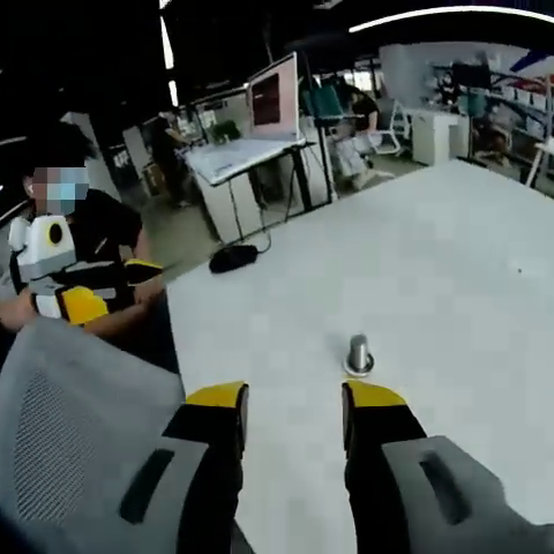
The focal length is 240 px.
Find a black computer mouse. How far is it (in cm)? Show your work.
Pixel: (229, 259)
Opposite edges: (208, 265), (257, 249)
Span in the image = √((257 − 208)² + (265 − 249)²) = 52 px
Actual span ≈ 11.2 cm
Distance from the camera = focal length × actual span ÷ span in the image = 240 × 11.2 ÷ 52 = 51.7 cm
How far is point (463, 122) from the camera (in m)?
2.284
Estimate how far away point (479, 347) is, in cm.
24.3
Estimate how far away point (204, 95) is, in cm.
360.6
